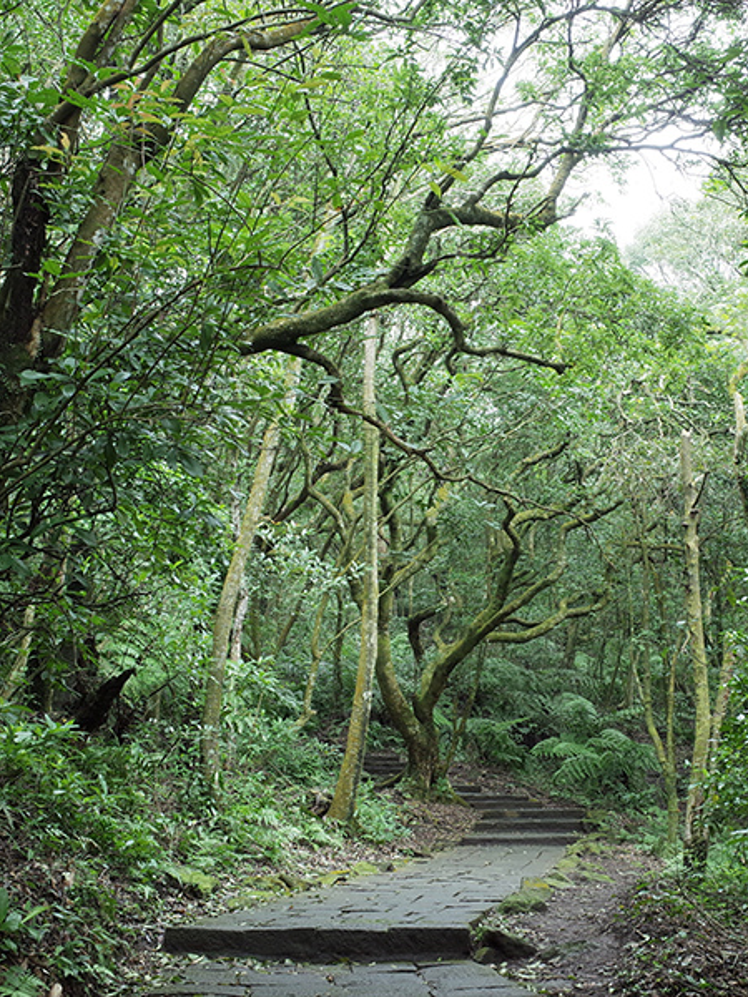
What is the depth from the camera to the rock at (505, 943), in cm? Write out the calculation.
Opposite edges: (474, 940), (537, 952)
Real size parallel to the image plane ~ 41.5 cm
Apparent size = sqrt((537 - 474)**2 + (952 - 940)**2) = 64 px
Focal length ~ 840 px
Depth = focal length * real size / apparent size = 840 * 41.5 / 64 = 544.7 cm
